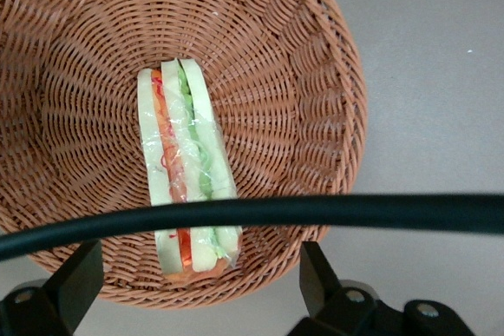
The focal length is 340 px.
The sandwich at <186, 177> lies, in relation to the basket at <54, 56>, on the right side of it in the image.
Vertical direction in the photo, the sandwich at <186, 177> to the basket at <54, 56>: up.
